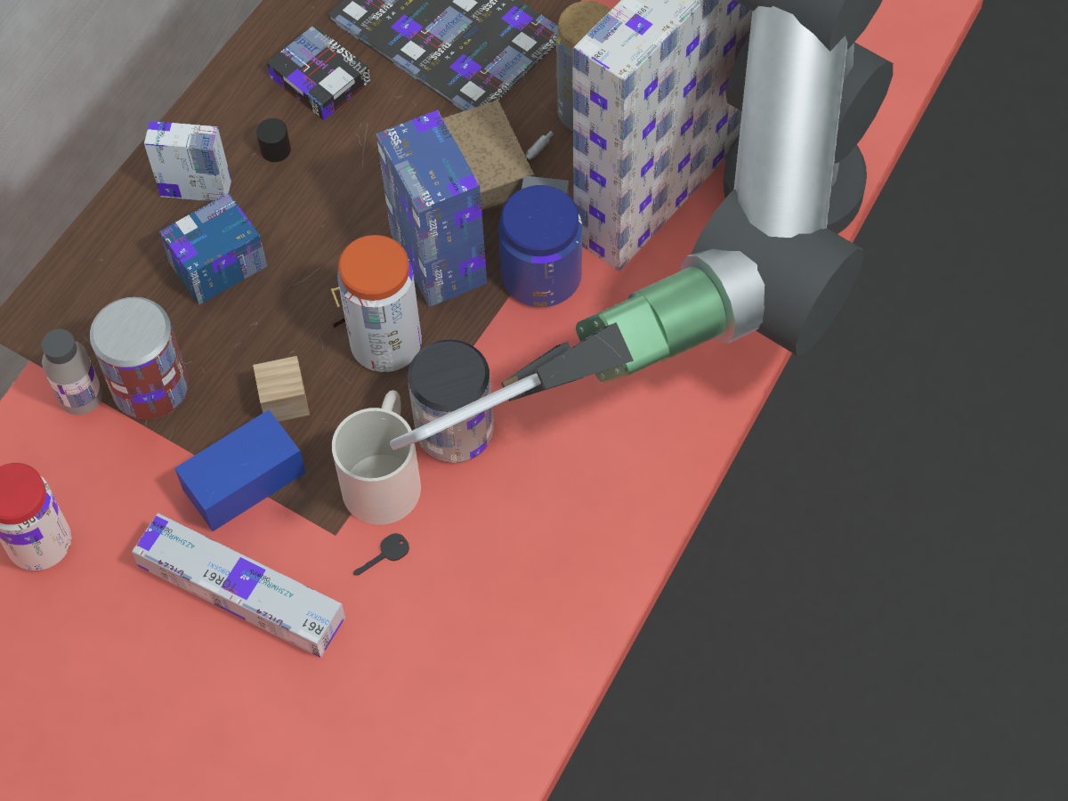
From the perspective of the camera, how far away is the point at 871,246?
3.206m

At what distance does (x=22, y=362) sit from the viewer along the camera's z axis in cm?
278.5

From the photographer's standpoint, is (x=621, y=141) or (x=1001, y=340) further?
(x=1001, y=340)

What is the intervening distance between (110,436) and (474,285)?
378 millimetres

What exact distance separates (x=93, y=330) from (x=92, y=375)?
0.066 m

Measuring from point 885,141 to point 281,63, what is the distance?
623 millimetres

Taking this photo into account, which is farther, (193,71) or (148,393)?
(193,71)

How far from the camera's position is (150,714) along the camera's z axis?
1868 millimetres

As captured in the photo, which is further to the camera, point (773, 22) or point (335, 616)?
point (335, 616)

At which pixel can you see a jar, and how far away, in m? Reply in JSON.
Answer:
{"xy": [30, 519], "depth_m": 1.855}

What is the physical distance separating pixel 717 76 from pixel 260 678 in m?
0.698

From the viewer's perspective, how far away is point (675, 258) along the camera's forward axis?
6.836 ft

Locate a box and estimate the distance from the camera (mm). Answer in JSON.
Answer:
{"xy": [238, 585], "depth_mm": 1888}

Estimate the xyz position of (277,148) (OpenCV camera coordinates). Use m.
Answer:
(-0.258, -0.254, 2.127)

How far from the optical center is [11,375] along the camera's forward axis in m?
2.770

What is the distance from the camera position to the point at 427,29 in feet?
7.259

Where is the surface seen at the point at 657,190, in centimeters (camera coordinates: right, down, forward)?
(11.8, -20.1, 203.1)

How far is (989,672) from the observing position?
9.434 feet

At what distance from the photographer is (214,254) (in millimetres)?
2027
